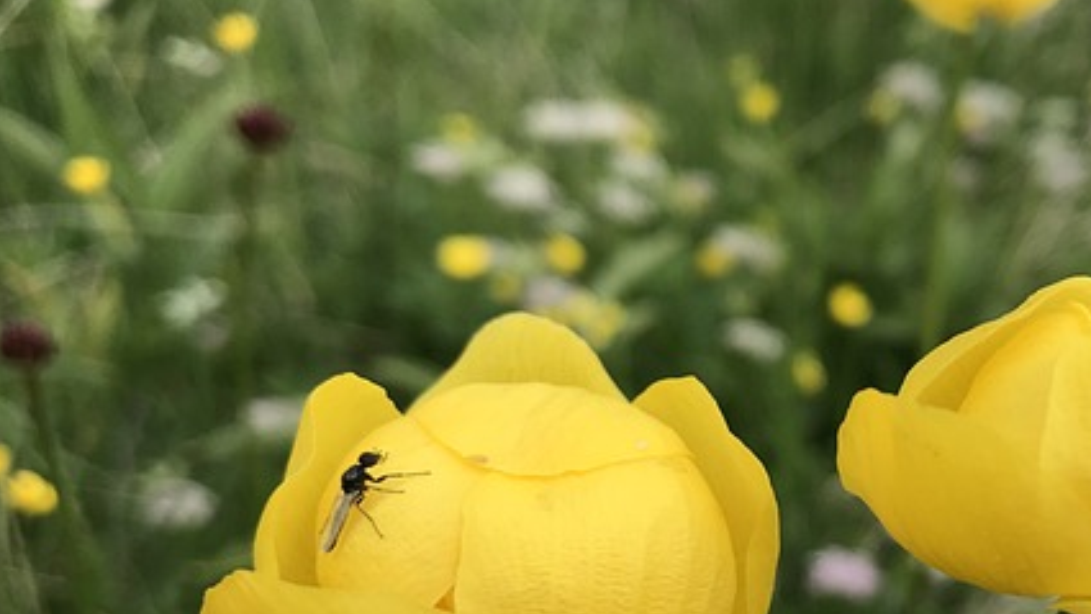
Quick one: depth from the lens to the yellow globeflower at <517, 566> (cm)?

About 14.0 cm from the camera.

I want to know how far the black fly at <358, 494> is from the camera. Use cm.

Somewhere near 14.4 cm.

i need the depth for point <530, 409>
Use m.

Its depth is about 0.147 m.

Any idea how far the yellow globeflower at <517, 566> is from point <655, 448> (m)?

The distance is about 0.013 m.

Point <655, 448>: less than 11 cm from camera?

Nope.

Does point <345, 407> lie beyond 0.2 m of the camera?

Nope.

